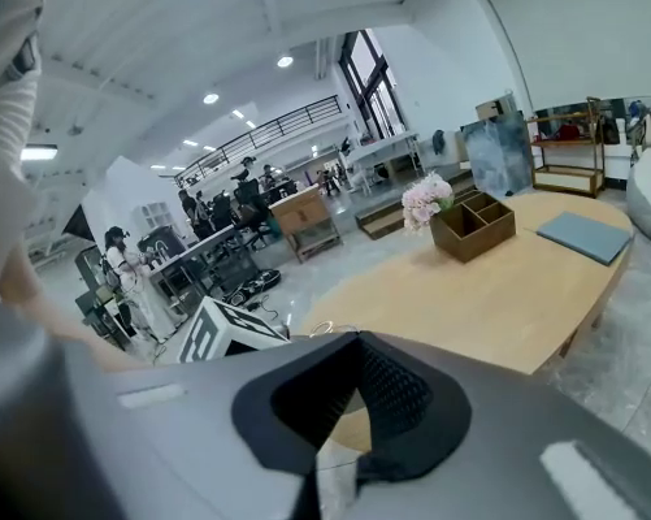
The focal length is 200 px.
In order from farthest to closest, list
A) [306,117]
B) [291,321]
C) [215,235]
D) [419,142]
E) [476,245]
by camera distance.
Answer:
[306,117] → [419,142] → [215,235] → [291,321] → [476,245]

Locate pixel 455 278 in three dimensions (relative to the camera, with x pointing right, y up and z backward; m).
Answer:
(0.296, -0.050, -0.392)

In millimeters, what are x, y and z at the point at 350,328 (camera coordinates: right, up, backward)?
(53, -157, -440)

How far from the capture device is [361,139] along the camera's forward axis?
13.279 feet

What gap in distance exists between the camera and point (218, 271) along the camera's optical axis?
257.9 cm

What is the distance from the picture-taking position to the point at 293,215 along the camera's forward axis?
6.877ft

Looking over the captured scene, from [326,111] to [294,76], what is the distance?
108.2 centimetres

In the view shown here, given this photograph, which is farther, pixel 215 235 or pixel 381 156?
pixel 381 156

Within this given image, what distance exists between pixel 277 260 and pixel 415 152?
3011 millimetres

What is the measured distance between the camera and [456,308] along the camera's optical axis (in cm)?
33.1

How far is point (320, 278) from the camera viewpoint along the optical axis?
5.814 feet

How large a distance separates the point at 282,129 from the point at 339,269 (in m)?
3.815

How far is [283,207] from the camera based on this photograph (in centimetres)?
206.3

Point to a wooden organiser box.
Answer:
(473, 226)

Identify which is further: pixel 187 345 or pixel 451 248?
pixel 451 248

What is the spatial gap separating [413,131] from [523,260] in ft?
9.894

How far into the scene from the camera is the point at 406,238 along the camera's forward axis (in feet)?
5.463

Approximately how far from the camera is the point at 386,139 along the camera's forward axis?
2556mm
